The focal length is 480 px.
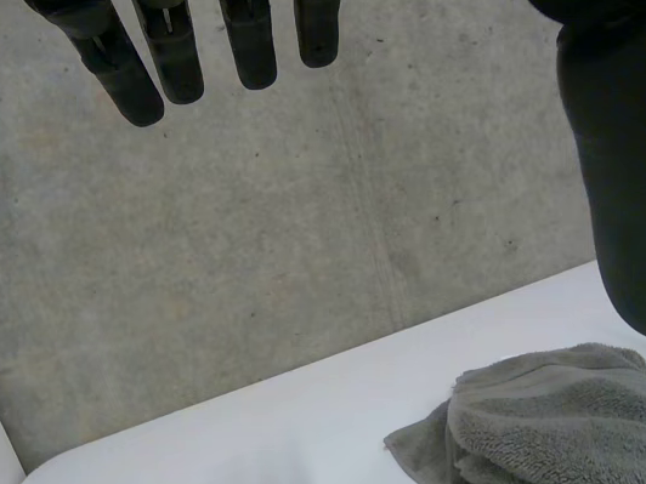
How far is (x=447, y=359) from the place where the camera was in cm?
61.5

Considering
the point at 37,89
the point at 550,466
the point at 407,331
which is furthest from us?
the point at 407,331

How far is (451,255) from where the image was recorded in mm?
743

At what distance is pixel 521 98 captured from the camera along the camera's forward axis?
2.383ft

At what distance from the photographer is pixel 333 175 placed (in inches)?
27.02

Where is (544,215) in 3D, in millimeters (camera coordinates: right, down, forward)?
(360, -43, 766)

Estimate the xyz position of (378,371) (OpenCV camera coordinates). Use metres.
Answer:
(0.074, 0.174, 0.637)

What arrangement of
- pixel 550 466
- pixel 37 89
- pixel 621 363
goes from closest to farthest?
pixel 550 466, pixel 621 363, pixel 37 89

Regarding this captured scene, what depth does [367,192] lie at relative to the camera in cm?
70.0

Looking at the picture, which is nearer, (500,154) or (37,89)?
(37,89)

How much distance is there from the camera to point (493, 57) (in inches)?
27.85

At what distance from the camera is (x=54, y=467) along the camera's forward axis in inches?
24.97

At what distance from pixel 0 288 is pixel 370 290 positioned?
0.50 meters

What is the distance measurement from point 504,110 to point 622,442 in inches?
20.89

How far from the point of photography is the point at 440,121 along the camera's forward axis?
27.80 inches

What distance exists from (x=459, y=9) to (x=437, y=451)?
23.46 inches

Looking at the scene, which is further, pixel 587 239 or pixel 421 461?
pixel 587 239

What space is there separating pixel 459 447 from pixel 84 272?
1.684 ft

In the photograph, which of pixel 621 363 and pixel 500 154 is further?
pixel 500 154

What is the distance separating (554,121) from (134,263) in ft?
2.19

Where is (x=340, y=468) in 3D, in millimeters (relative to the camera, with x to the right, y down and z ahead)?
(17, 224, 468)

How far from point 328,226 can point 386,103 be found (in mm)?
196

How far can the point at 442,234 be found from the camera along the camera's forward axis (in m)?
0.73
